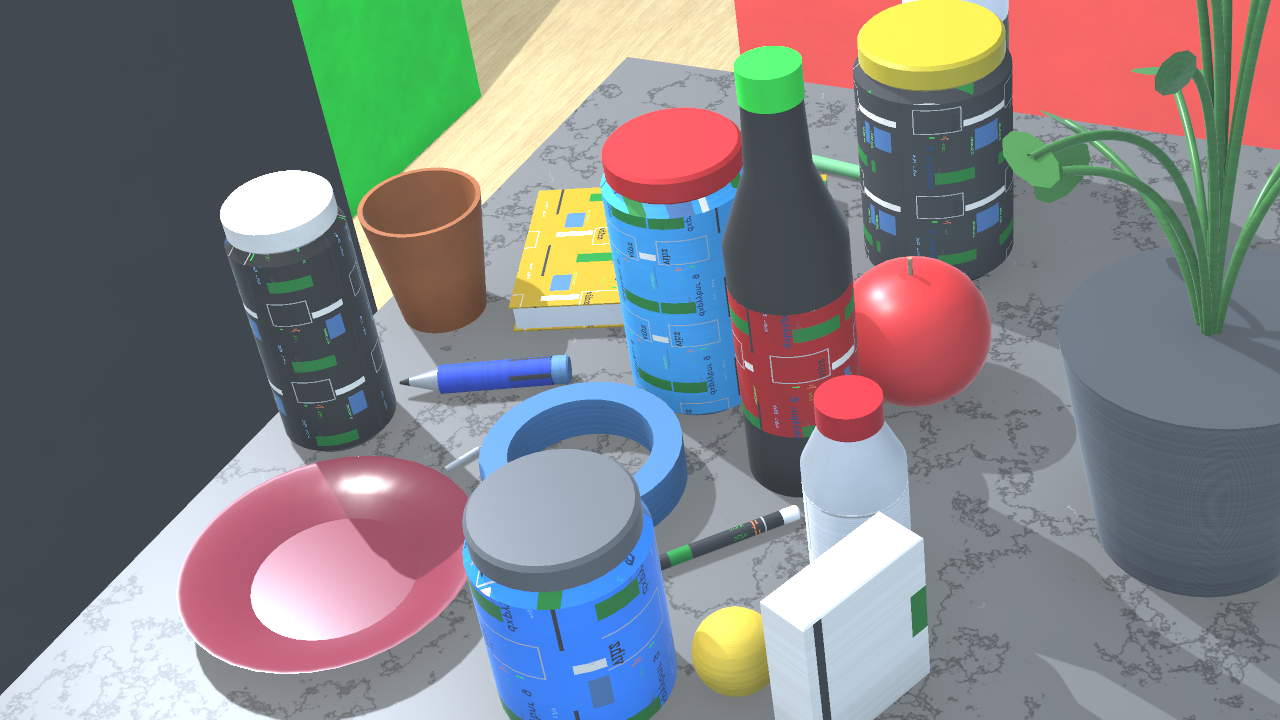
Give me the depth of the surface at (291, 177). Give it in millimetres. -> That's 932 millimetres.
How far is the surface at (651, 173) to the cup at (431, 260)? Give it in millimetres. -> Best guess: 188 millimetres.
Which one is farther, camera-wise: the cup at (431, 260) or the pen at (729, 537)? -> I'd go with the cup.
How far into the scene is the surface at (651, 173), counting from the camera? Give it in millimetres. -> Approximately 882 millimetres.
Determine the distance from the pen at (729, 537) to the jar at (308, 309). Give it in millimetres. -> Estimated: 244 millimetres.
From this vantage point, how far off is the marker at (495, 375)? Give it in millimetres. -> The camera is 1000 millimetres from the marker at (495, 375).
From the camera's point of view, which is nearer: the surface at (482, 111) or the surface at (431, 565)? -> It's the surface at (431, 565).
